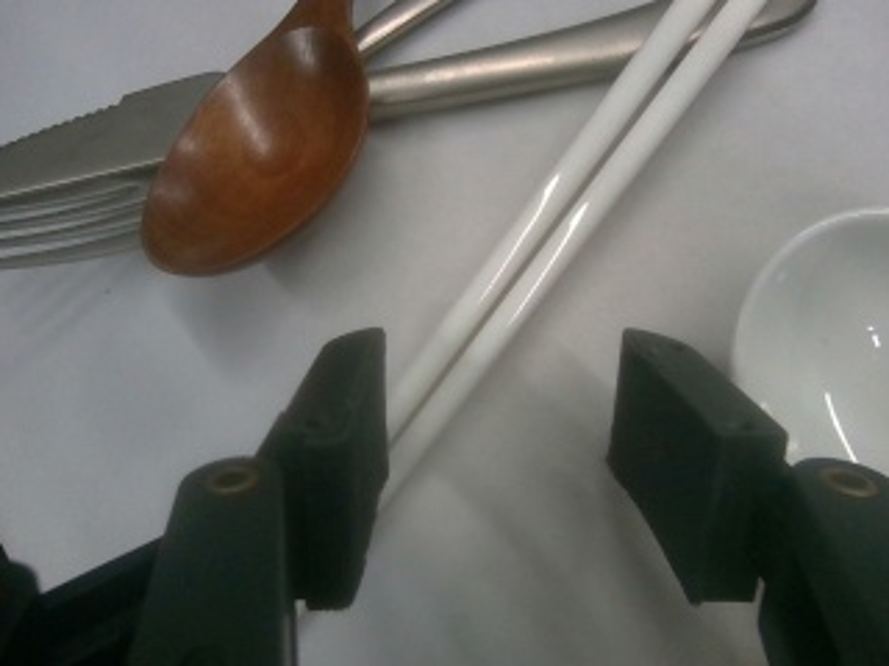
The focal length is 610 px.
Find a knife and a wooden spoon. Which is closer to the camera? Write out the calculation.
Knife: at (37, 148), depth ≈ 14.8 cm
Wooden spoon: at (262, 154), depth ≈ 11.9 cm
Comparison: 11.9 < 14.8
Answer: wooden spoon
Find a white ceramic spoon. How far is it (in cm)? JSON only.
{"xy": [884, 345], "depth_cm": 10.2}
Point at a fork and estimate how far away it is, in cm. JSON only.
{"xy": [37, 234], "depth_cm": 14.6}
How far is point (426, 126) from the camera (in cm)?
14.2
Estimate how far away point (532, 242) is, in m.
0.130
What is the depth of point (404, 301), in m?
0.130
